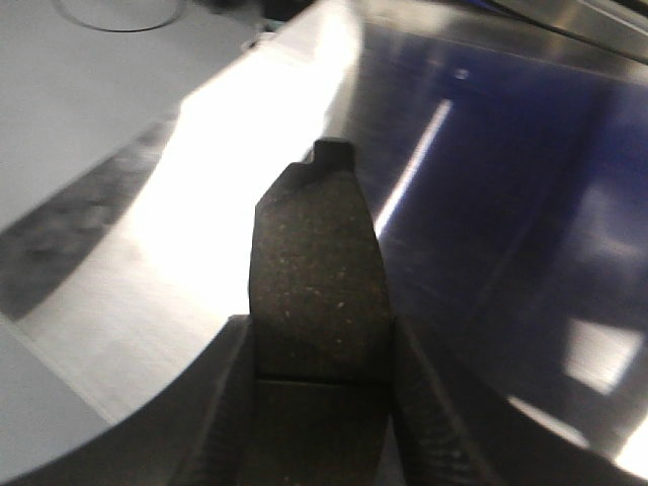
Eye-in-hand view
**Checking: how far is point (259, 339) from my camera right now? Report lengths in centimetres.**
12 centimetres

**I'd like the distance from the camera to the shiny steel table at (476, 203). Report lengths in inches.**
16 inches

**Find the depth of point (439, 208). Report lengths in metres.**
0.39 metres

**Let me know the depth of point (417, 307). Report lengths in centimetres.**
34 centimetres

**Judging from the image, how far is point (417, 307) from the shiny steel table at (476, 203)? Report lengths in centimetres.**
11 centimetres

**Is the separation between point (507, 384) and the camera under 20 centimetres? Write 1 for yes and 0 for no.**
0

